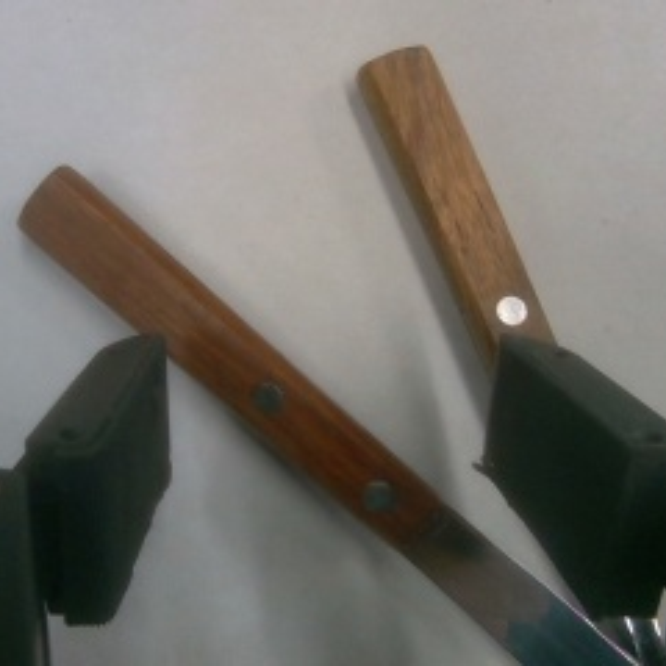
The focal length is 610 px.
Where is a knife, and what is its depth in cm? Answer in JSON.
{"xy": [242, 389], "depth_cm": 11.4}
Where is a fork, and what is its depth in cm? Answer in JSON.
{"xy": [456, 209], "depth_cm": 12.2}
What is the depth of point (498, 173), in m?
0.135
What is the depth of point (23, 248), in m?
0.128
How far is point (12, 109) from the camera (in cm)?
13.3
